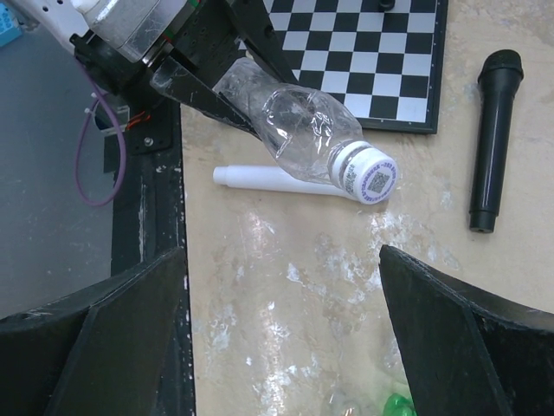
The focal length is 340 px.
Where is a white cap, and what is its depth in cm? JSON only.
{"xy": [362, 171], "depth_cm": 17.9}
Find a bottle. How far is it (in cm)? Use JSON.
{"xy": [310, 133], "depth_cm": 21.1}
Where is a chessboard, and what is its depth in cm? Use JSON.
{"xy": [376, 60], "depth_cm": 47.3}
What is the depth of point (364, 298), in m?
0.40
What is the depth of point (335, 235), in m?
0.43
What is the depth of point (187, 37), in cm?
20.4
